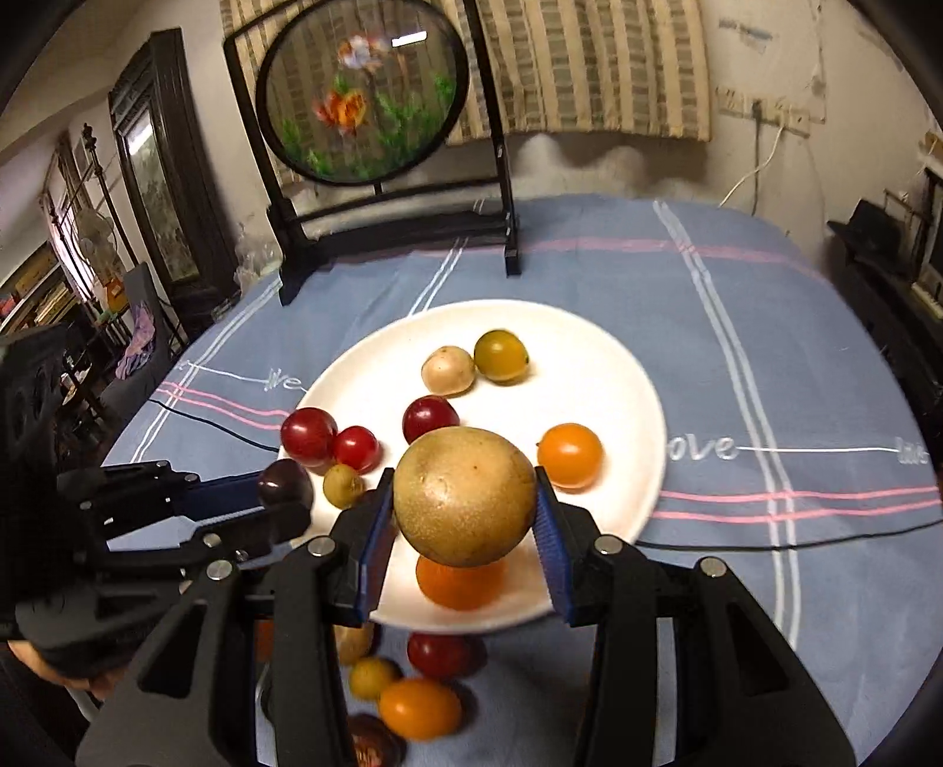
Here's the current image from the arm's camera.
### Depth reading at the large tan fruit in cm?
9.7 centimetres.

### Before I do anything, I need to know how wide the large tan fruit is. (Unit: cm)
4.2 centimetres.

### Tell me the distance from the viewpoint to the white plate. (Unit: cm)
25.4 centimetres.

